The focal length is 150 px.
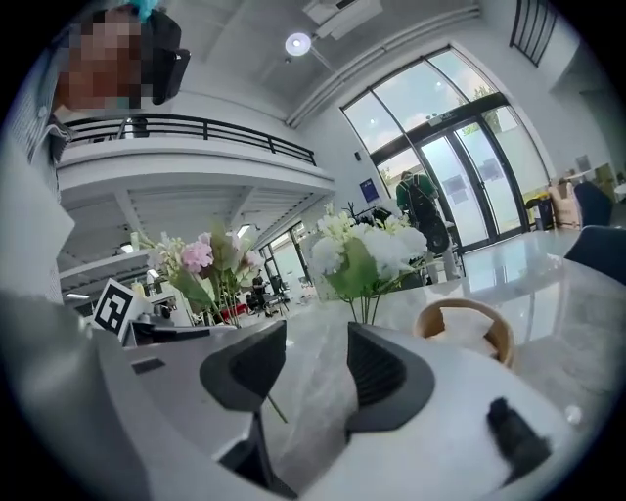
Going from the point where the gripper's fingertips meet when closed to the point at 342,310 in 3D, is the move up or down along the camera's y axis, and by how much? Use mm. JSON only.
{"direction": "down", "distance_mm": 255}

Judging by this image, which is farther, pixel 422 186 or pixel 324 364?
pixel 422 186

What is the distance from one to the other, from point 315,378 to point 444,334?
32.2 centimetres

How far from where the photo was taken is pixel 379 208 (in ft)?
9.45

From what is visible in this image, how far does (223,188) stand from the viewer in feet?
7.92

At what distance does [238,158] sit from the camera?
198.7 centimetres

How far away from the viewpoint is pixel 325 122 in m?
3.41

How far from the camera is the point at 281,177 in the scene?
2487 millimetres

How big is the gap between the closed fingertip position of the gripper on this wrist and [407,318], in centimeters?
48.2

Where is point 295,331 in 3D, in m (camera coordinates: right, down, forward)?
(-0.096, 0.389, 0.658)

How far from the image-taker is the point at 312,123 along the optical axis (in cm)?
362.7

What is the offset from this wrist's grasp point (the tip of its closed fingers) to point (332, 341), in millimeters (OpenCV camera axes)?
(64, 269, 365)

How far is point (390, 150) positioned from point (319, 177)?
70.51 inches

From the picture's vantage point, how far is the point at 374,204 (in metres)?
3.13

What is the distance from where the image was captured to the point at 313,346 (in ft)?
1.56

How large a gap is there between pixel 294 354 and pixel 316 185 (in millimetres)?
3237

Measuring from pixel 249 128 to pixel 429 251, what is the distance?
4085 mm

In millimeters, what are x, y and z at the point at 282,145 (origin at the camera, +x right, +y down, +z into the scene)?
(-815, -2535, 3121)

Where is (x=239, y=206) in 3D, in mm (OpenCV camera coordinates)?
(-1614, -907, 2864)

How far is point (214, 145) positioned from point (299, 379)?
2.75 m

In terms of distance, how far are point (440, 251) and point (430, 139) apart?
2.62 metres

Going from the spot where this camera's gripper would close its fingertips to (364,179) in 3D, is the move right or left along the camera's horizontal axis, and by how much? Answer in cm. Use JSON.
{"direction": "right", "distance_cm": 112.0}

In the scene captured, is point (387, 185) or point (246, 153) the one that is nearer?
point (246, 153)

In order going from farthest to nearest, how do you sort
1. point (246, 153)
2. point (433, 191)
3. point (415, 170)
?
point (415, 170)
point (246, 153)
point (433, 191)

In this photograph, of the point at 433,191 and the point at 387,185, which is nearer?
the point at 433,191

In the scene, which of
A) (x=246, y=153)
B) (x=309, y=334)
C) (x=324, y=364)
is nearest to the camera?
(x=324, y=364)

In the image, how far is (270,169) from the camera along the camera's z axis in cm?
235.1
